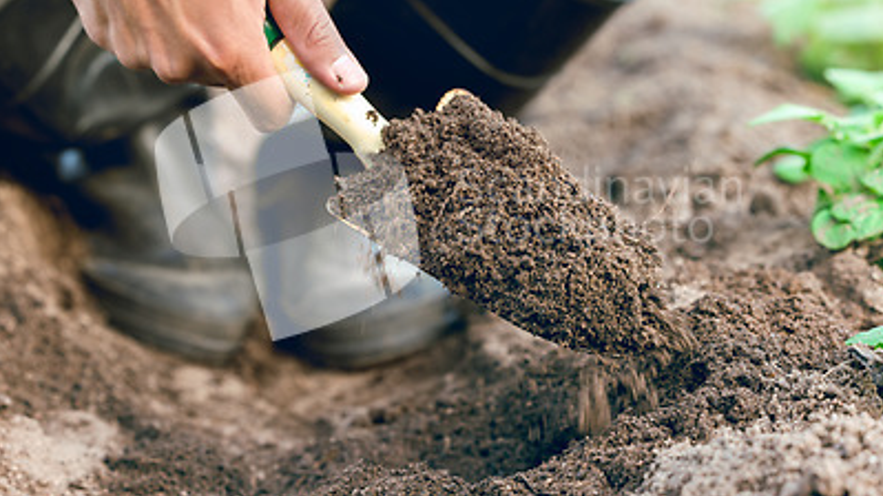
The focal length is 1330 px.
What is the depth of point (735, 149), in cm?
94.6
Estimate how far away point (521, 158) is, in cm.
66.7
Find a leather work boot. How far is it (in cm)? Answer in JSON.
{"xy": [430, 54], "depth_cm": 85.2}
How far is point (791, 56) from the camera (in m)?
1.143
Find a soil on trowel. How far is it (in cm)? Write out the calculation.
Position in the image: (518, 231)
Opposite edges: (386, 138), (687, 346)
Size in the image = √((687 - 386)² + (346 - 138)²) = 366 px
Physical size ≈ 18.1 cm
Depth = focal length · physical size / size in the image = 1330 · 18.1 / 366 = 65.8 cm
